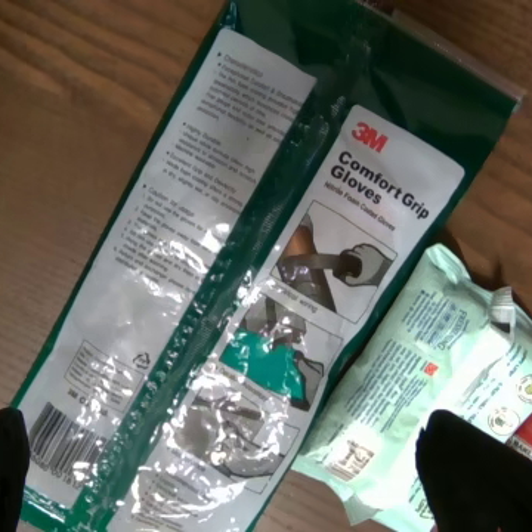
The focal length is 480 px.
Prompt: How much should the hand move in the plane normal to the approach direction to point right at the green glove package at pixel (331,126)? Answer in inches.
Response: To line the gripper up with the green glove package at pixel (331,126) in its own frame, it should move 2.0 inches right and 1.4 inches up.

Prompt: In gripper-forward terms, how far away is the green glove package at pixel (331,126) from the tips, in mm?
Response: In the gripper's forward direction, the gap from the tips to the green glove package at pixel (331,126) measures 146 millimeters.

